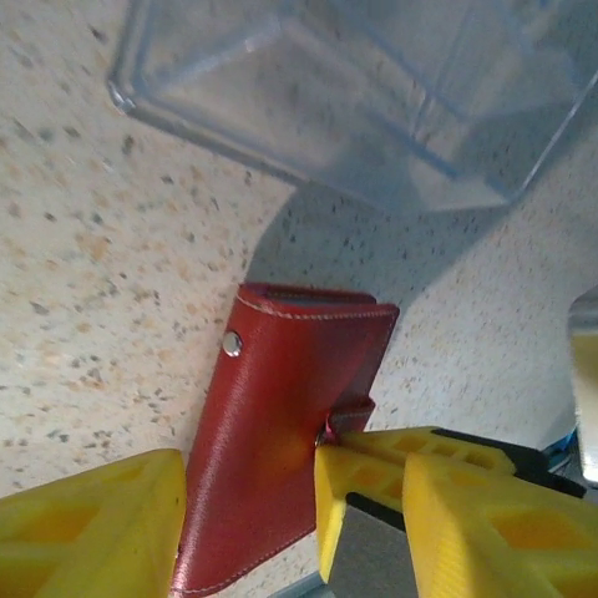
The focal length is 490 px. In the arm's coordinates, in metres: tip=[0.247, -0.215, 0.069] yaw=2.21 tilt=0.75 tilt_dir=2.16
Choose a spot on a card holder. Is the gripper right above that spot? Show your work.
Card holder: pixel (275, 410)
Going straight down, the gripper lands at: (145, 348)
Gap right in the picture: about 0.030 m
Gap up in the picture: about -0.027 m
Picture right, in the arm's axes = (cos(yaw), sin(yaw)) = (cos(2.21), sin(2.21)) = (-0.597, 0.803)
Picture up, in the arm's axes = (-sin(yaw), cos(yaw)) = (-0.803, -0.597)
Move = gap right * picture right + gap up * picture up = 0.030 * (-0.597, 0.803) + (-0.027) * (-0.803, -0.597) = (0.004, 0.040) m
Goal = tip + move = (0.247, -0.215) + (0.004, 0.040) = (0.251, -0.175) m
Length of the move = sqrt(0.004^2 + 0.040^2) = 0.040 m
Lined up (within 0.02 m)? 0.040 >= 0.02, so no
